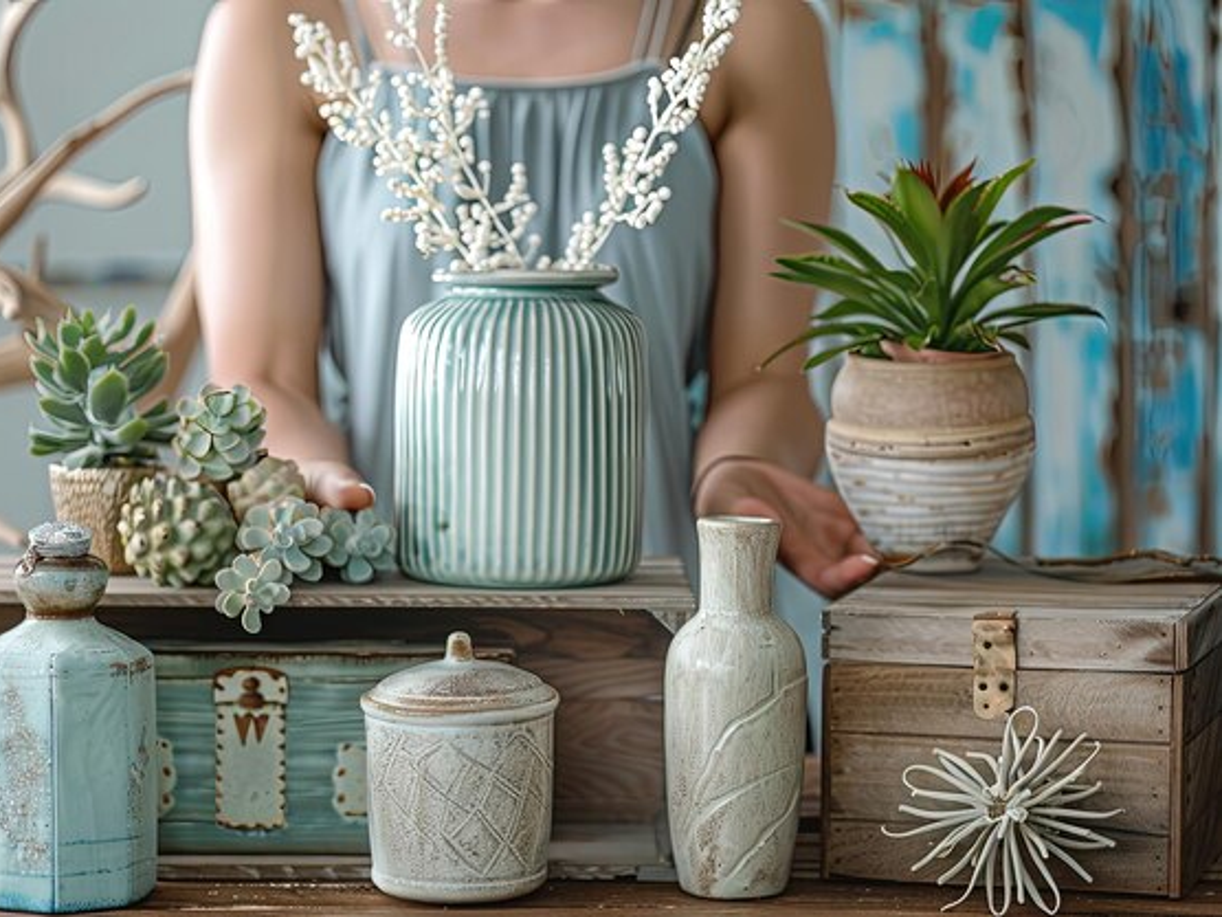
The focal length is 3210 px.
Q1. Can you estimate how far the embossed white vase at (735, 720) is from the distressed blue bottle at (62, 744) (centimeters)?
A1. Just about 36.0 cm.

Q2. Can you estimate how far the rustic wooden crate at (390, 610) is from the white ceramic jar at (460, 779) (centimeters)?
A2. Just about 16.5 cm.

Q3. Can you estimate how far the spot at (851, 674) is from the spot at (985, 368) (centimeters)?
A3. Just about 22.0 cm.

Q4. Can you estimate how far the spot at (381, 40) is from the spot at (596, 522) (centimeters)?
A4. Just about 45.2 cm.

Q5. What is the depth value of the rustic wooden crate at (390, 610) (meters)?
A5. It's roughly 1.854 m from the lens.

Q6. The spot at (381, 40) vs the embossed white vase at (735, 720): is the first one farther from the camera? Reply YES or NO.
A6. YES.

